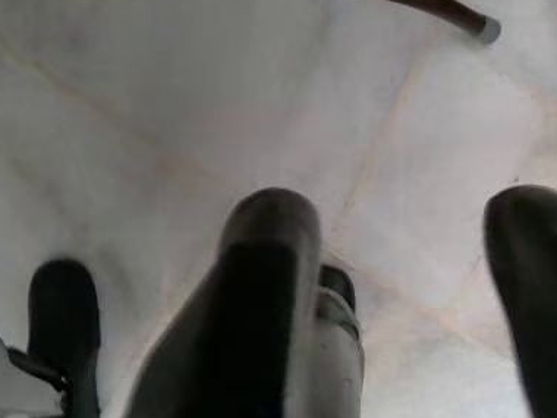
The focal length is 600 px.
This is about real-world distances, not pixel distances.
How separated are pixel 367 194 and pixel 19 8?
42.9cm

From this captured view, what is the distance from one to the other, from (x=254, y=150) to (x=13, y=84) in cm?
27.2

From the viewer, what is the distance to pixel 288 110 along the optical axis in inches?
25.28

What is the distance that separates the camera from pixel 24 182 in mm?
669

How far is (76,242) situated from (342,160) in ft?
0.974

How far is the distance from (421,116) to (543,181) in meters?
0.147

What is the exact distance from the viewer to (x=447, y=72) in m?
0.614

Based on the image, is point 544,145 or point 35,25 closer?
point 544,145

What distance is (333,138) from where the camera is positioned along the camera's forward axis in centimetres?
63.2

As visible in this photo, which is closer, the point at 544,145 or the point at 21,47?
the point at 544,145

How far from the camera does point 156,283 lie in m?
0.653

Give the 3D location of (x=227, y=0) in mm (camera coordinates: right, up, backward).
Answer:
(-54, 228, -651)

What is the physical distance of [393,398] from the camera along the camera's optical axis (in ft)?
2.050

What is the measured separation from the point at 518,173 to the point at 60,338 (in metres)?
0.503

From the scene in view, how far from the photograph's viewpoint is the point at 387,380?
2.052 feet

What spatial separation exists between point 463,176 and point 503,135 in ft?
0.201

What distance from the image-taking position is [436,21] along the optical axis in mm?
616

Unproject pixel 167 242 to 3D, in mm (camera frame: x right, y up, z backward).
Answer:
(-116, -35, -651)

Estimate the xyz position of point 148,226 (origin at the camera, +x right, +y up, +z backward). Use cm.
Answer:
(-13.6, -1.8, -65.3)

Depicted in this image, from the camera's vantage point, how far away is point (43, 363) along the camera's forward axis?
59.8cm
